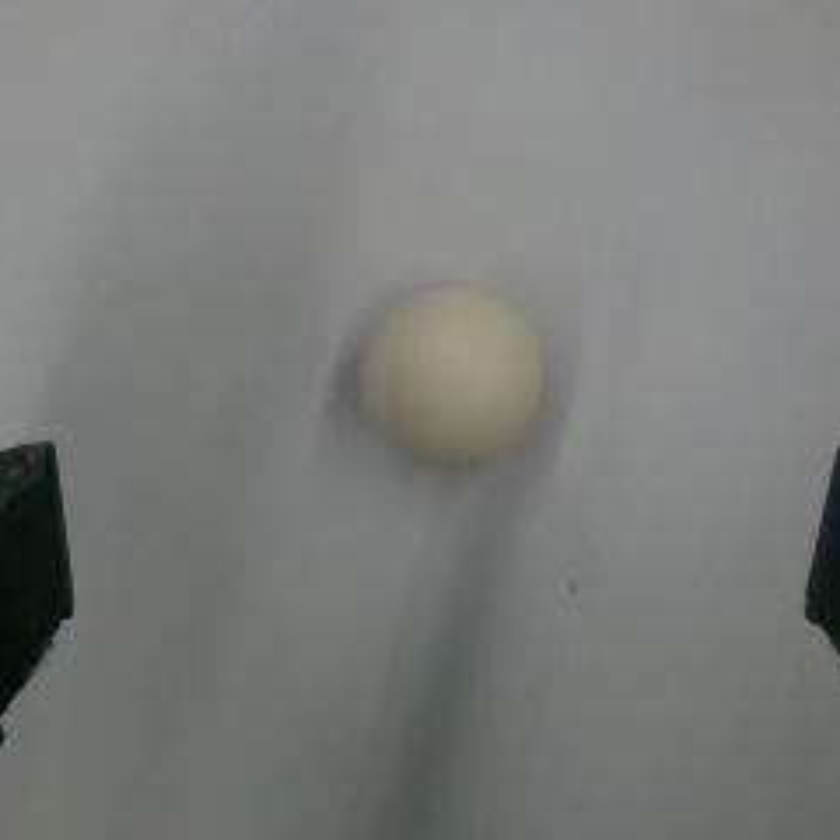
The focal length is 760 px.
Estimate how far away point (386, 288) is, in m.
0.205
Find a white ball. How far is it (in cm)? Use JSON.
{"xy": [449, 362], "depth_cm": 15.7}
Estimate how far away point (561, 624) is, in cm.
18.3
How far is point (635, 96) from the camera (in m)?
0.199
